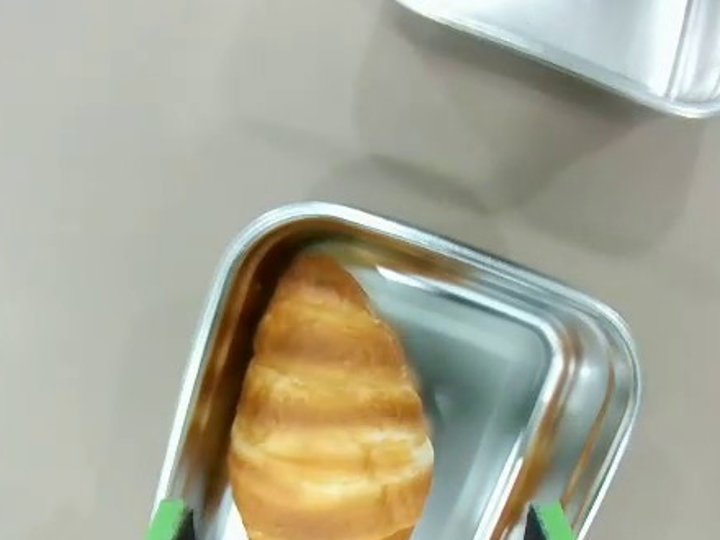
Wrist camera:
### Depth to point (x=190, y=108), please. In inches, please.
8.5

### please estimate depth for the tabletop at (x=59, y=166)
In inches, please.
8.7

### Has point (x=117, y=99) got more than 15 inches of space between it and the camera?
no

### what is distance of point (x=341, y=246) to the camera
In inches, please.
8.1

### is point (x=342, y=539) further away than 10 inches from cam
no

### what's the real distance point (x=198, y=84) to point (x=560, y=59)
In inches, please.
5.2

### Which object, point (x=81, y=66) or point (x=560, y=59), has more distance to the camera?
point (x=81, y=66)

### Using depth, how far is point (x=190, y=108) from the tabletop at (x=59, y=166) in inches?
2.4

